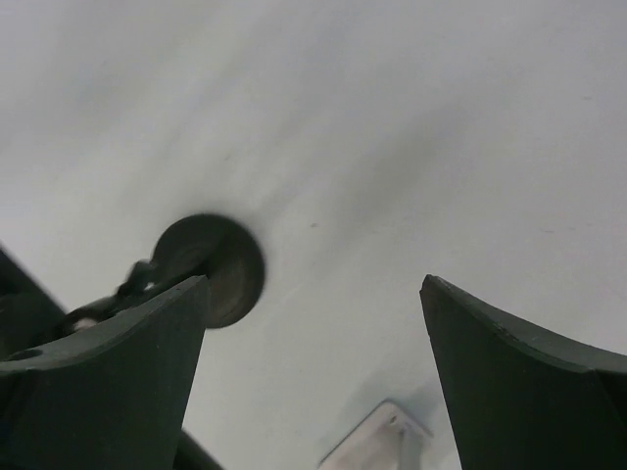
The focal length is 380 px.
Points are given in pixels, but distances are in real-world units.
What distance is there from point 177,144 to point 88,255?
0.480ft

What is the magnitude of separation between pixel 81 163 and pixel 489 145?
0.390m

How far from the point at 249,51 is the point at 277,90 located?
45 mm

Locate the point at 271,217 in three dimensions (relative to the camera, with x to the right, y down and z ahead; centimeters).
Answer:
(-4.4, -1.9, 36.5)

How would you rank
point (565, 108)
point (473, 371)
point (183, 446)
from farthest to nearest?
1. point (183, 446)
2. point (565, 108)
3. point (473, 371)

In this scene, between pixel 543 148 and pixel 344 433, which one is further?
pixel 344 433

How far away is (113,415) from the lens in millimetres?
79

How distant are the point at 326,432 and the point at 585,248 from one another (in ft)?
0.983

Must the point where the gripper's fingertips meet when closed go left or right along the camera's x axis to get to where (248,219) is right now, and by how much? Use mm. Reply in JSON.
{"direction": "left", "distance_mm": 65}

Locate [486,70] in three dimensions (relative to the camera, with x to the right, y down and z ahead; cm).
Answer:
(14.9, -14.9, 33.6)

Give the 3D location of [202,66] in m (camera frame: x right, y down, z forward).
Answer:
(-0.109, -0.161, 0.357)

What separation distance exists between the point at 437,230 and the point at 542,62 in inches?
6.76

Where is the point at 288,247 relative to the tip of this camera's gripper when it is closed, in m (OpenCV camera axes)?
(-0.027, -0.008, 0.217)

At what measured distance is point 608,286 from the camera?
1.128ft

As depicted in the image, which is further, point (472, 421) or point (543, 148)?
point (543, 148)

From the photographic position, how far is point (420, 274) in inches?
14.09

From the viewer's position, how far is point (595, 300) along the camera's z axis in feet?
1.135

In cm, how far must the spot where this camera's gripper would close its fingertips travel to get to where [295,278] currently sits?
22.1

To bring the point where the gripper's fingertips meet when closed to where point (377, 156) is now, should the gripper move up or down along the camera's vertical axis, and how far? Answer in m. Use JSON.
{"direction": "up", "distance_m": 0.092}

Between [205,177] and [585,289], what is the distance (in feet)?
1.207

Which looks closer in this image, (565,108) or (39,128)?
(565,108)

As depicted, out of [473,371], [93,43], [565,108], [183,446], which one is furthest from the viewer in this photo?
[183,446]

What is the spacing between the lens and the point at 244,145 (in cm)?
36.1

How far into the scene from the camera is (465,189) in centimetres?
34.7

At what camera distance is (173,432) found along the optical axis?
0.366 ft

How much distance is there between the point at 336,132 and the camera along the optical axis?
352mm

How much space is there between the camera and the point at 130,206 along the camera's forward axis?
37.6cm
